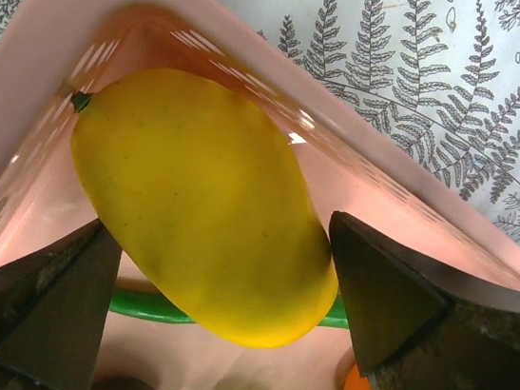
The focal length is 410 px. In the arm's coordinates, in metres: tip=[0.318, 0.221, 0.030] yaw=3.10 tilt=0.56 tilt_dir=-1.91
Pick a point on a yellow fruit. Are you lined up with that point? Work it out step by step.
Yellow fruit: at (201, 205)
Going straight down, the gripper lands at: (225, 221)
Offset right in the picture: about -0.012 m
Offset up in the picture: about 0.020 m
Picture right, in the arm's axes = (cos(yaw), sin(yaw)) = (cos(3.10), sin(3.10)) = (-0.999, 0.042)
Picture up, in the arm's axes = (-sin(yaw), cos(yaw)) = (-0.042, -0.999)
Move = offset right * picture right + offset up * picture up = -0.012 * (-0.999, 0.042) + 0.020 * (-0.042, -0.999) = (0.011, -0.020) m
Target = tip + move = (0.318, 0.221) + (0.011, -0.020) = (0.329, 0.201) m
Length of the move = sqrt(0.011^2 + (-0.020)^2) = 0.023 m
Lined up (within 0.02 m)? 0.023 >= 0.02, so no
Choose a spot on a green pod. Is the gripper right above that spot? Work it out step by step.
Green pod: at (144, 304)
Going straight down, the gripper lands at: (225, 221)
Offset right in the picture: about -0.033 m
Offset up in the picture: about -0.049 m
Picture right, in the arm's axes = (cos(yaw), sin(yaw)) = (cos(3.10), sin(3.10)) = (-0.999, 0.042)
Picture up, in the arm's axes = (-sin(yaw), cos(yaw)) = (-0.042, -0.999)
Move = offset right * picture right + offset up * picture up = -0.033 * (-0.999, 0.042) + (-0.049) * (-0.042, -0.999) = (0.035, 0.048) m
Target = tip + move = (0.318, 0.221) + (0.035, 0.048) = (0.353, 0.269) m
Length of the move = sqrt(0.035^2 + 0.048^2) = 0.059 m
Lined up (within 0.02 m)? 0.059 >= 0.02, so no
